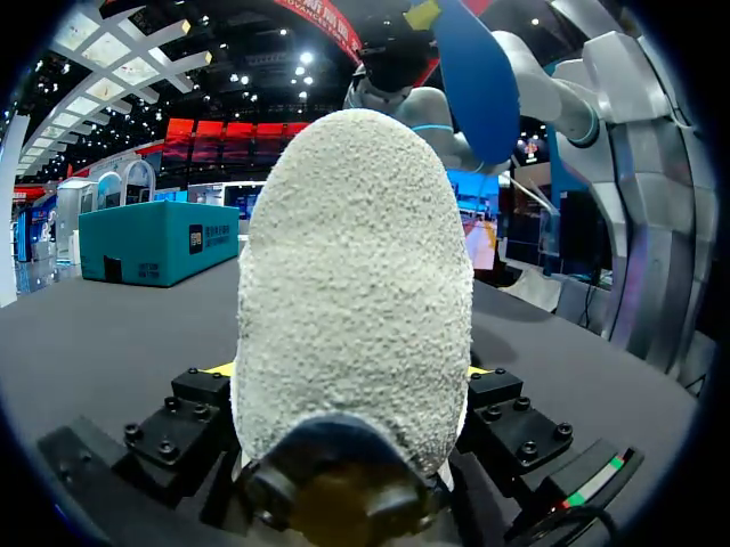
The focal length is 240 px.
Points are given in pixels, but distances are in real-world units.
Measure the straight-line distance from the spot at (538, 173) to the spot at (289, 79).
576.3 centimetres.
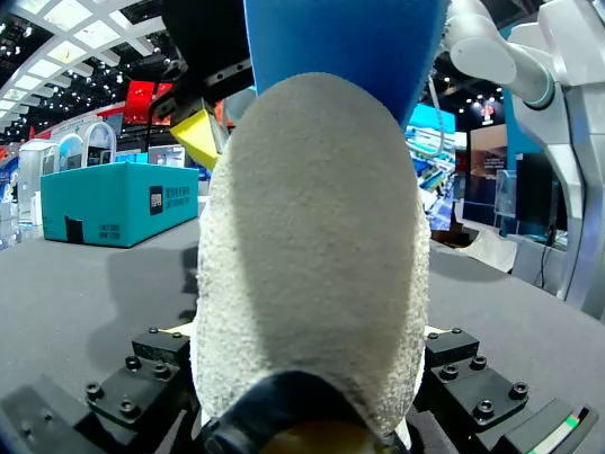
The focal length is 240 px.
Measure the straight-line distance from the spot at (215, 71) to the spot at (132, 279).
22.8 centimetres.
